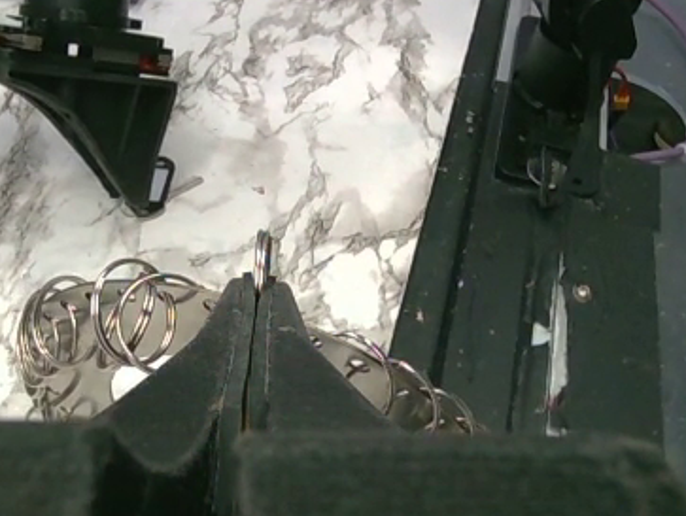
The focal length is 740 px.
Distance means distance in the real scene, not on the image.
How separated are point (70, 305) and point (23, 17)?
0.158 meters

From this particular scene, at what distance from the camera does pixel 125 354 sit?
0.395 metres

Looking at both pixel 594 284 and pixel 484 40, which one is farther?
pixel 484 40

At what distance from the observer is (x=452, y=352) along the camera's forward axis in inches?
17.11

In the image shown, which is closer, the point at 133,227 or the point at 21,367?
the point at 21,367

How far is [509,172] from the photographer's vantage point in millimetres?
520

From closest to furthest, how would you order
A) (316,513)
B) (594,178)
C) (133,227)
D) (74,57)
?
(316,513)
(74,57)
(133,227)
(594,178)

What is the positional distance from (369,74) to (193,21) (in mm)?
152

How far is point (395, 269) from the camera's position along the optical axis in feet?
1.519

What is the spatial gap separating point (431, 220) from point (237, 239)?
5.10 inches

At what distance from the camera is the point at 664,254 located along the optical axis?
1.631 feet

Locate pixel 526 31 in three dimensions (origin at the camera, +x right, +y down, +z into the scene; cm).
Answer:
(15.5, -19.2, 62.5)

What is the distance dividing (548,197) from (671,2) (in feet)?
1.020

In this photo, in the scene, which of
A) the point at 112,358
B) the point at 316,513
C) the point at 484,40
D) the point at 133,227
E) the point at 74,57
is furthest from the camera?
the point at 484,40

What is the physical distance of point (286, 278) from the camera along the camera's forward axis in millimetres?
448

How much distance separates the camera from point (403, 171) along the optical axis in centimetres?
51.6

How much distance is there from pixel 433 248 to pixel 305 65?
19.2 centimetres

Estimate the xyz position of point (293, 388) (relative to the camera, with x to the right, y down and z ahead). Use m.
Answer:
(-0.006, 0.016, 0.092)

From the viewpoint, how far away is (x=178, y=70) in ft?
1.806

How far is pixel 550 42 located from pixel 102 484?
0.524 metres

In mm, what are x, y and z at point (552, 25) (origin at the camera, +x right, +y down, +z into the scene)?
(137, -152, 484)

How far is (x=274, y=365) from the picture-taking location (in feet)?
0.330

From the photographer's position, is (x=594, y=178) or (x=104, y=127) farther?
(x=594, y=178)
